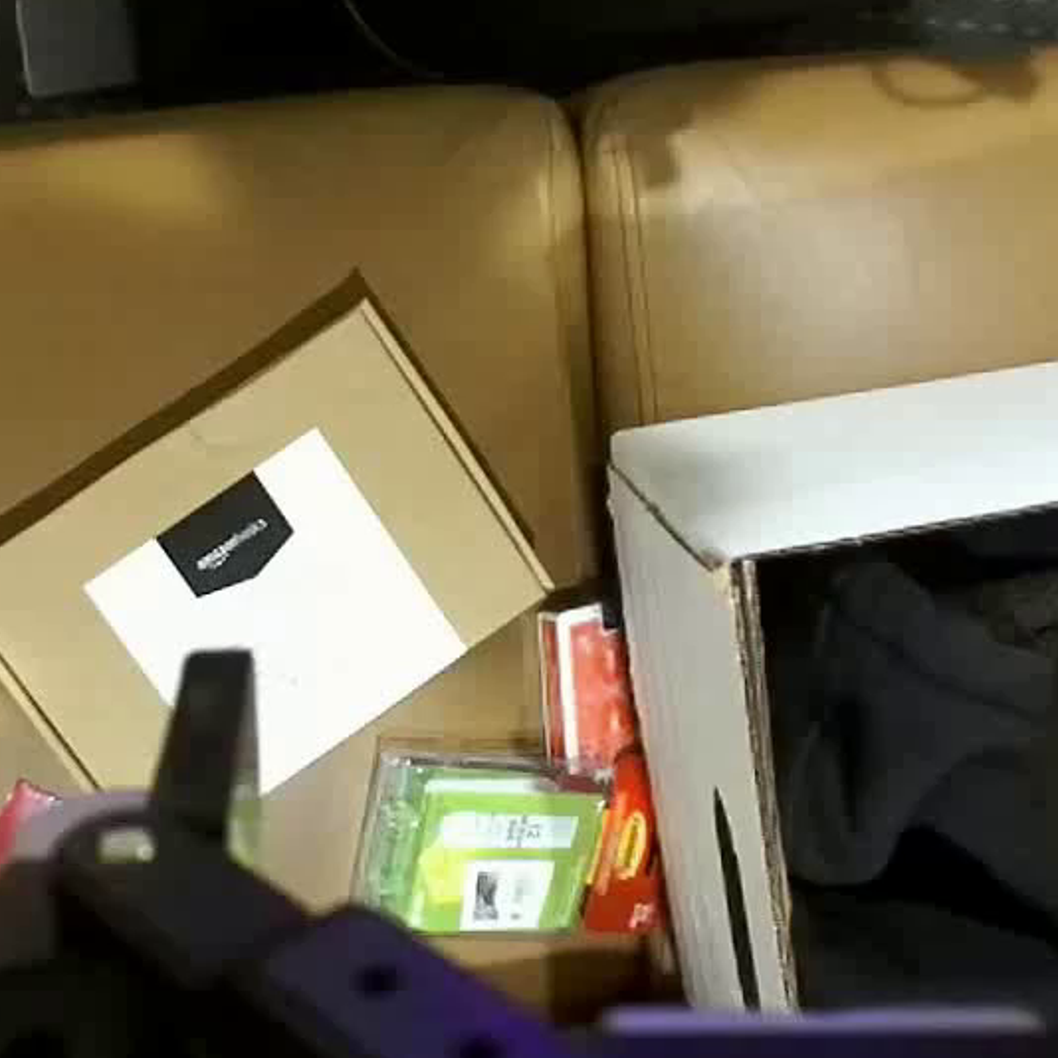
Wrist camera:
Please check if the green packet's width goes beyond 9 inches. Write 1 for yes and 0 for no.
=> 0
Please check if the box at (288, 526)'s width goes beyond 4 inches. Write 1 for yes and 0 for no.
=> 1
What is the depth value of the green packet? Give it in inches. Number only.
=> 28
